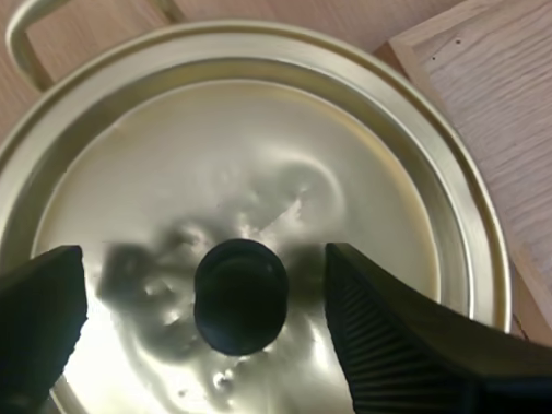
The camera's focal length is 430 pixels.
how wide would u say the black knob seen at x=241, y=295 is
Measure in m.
0.023 meters.

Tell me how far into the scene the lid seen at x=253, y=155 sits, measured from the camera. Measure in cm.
13.8 centimeters.

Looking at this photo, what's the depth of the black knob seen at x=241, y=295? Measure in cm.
10.5 centimeters.

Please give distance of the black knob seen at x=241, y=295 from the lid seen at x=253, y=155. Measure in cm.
4.8 centimeters.

